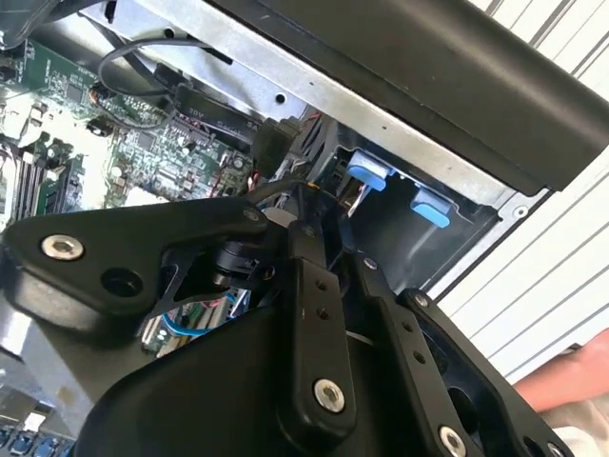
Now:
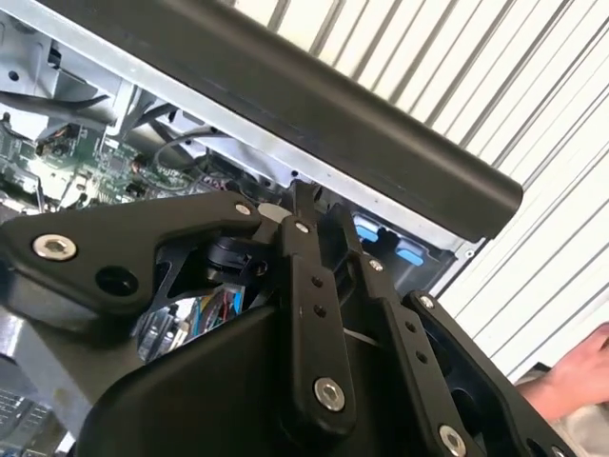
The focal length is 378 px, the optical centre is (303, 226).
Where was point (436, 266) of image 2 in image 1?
[468, 229]
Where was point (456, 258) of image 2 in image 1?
[499, 218]
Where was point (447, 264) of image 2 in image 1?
[485, 226]
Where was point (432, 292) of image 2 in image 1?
[460, 266]
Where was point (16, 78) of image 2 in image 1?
out of view
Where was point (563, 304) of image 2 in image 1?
out of view
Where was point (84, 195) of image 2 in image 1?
[45, 134]
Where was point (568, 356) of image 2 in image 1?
[603, 334]
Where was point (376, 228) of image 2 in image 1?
[385, 171]
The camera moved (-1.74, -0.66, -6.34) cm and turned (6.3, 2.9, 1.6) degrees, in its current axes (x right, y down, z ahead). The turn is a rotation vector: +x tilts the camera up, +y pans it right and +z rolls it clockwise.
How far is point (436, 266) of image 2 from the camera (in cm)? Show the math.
In image 1: (468, 229)
Lens distortion: small
With the camera's turn undone = (468, 229) rotated by (-6.3, -2.9, -1.6) degrees = (447, 266)
Disparity in x = 447 - 436 = 11 px
Pixels from centre = 447 - 303 = 144 px
Depth = (focal length * move right - pixels from centre * move ahead) / disparity = (378 * (-1.74) - 144 * (-6.34)) / 11 = (-657.72 - (-912.96)) / 11 = 255.24 / 11 = 23.2 cm
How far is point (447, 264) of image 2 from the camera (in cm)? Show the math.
In image 1: (485, 226)
Lens distortion: small
With the camera's turn undone = (485, 226) rotated by (-6.3, -2.9, -1.6) degrees = (463, 263)
Disparity in x = 463 - 447 = 16 px
Pixels from centre = 463 - 303 = 160 px
Depth = (focal length * move right - pixels from centre * move ahead) / disparity = (378 * (-1.74) - 160 * (-6.34)) / 16 = (-657.72 - (-1014.4)) / 16 = 356.68 / 16 = 22.3 cm
